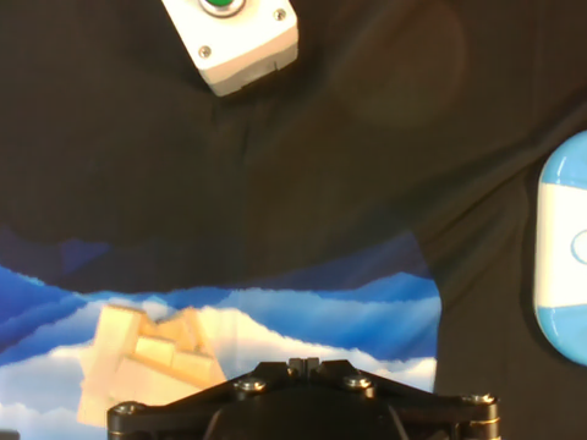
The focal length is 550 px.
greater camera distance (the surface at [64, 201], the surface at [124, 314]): The surface at [64, 201].
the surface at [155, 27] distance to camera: 0.42 meters.
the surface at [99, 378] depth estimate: 0.35 meters.
